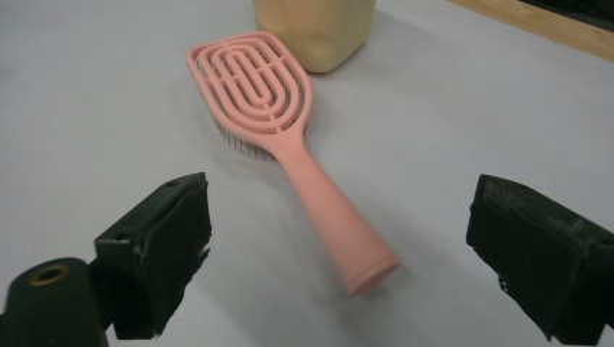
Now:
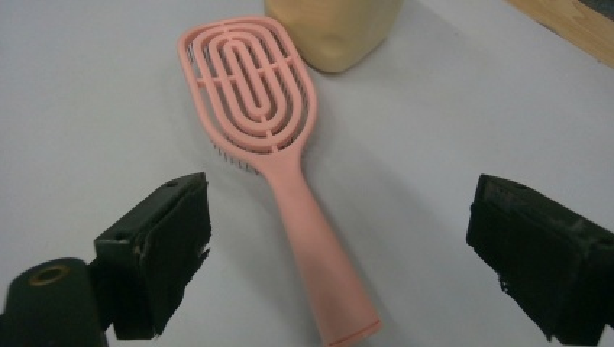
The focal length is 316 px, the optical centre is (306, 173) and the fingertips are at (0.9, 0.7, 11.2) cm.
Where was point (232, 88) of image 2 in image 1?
[236, 85]
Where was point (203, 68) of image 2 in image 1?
[210, 72]
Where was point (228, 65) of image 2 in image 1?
[230, 68]
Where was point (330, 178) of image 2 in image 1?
[333, 157]
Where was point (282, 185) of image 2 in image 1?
[289, 157]
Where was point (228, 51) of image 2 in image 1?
[229, 58]
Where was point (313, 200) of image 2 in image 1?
[319, 169]
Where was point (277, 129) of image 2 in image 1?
[279, 113]
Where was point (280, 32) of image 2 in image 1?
[272, 39]
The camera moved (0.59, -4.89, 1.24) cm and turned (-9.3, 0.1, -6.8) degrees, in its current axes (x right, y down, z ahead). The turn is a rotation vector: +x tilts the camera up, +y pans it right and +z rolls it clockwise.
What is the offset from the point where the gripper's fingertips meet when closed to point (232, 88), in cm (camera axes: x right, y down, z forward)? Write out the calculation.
Match in image 1: (236, 85)
Lens distortion: small
With the camera's turn undone = (236, 85) rotated by (9.3, -0.1, 6.8) degrees = (246, 18)
Shift in y = 18 - 88 = -70 px
Pixels from centre = 18 - 173 = -155 px
Depth = (focal length * move down - pixels from centre * move ahead) / shift = (316 * (-4.89) - (-155) * 1.24) / (-70) = (-1545.24 - (-192.2)) / (-70) = -1353.04 / (-70) = 19.3 cm
Right of the camera = (x - centre x) * depth / focal length = (232 - 306) * 19.3 / 316 = -4.5 cm
Down from the camera = (y - centre y) * depth / focal length = (88 - 173) * 19.3 / 316 = -5.2 cm
From the fingertips = (right, down, depth) - fingertips = (-4.5, -5.2, 19.3) - (0.9, 0.7, 11.2) = (-5.4, -5.9, 8.1) cm
Would closing now pinch that exact spot? no
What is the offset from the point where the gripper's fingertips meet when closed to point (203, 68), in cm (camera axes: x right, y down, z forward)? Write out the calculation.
Match in image 1: (210, 72)
Lens distortion: small
With the camera's turn undone = (210, 72) rotated by (9.3, -0.1, 6.8) degrees = (219, 0)
Shift in y = 0 - 68 = -68 px
Pixels from centre = 0 - 173 = -173 px
Depth = (focal length * move down - pixels from centre * move ahead) / shift = (316 * (-4.89) - (-173) * 1.24) / (-68) = (-1545.24 - (-214.52)) / (-68) = -1330.72 / (-68) = 19.6 cm
Right of the camera = (x - centre x) * depth / focal length = (203 - 306) * 19.6 / 316 = -6.4 cm
Down from the camera = (y - centre y) * depth / focal length = (68 - 173) * 19.6 / 316 = -6.5 cm
From the fingertips = (right, down, depth) - fingertips = (-6.4, -6.5, 19.6) - (0.9, 0.7, 11.2) = (-7.3, -7.2, 8.4) cm
Would closing now pinch that exact spot? no
